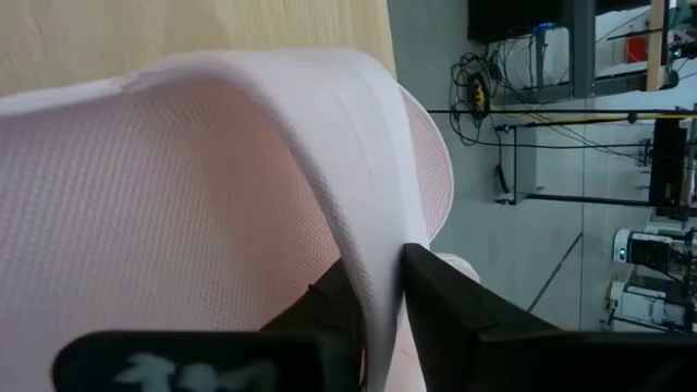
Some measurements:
Which is the more distant of pixel (508, 260) and pixel (228, 218)?
pixel (508, 260)

Are the camera and pixel (310, 242) separated by more than 20 cm?
no

Check which of pixel (692, 187) and pixel (66, 163) is farther from the camera.
pixel (692, 187)

depth from camera for pixel (509, 61)
Give it in centimeters. Digits only.
224.9

